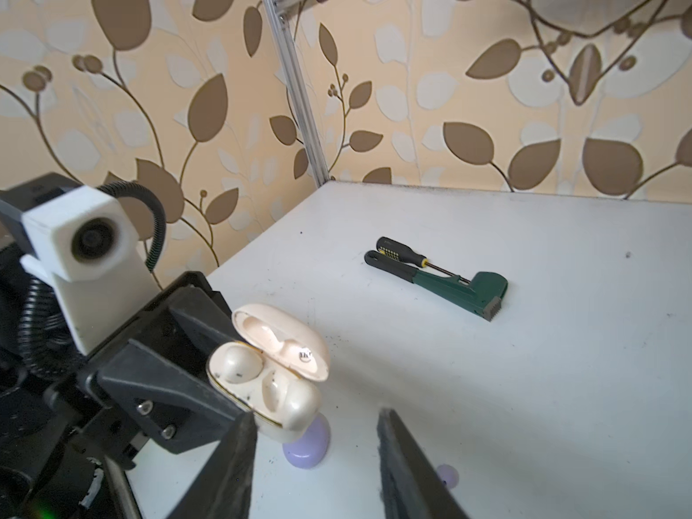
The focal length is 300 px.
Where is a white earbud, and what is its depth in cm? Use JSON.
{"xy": [242, 367], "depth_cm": 13.5}
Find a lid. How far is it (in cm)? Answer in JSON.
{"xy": [274, 332], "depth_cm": 14.3}
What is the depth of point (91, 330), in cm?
16.6
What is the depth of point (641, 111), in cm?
41.8
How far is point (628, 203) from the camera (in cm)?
45.2
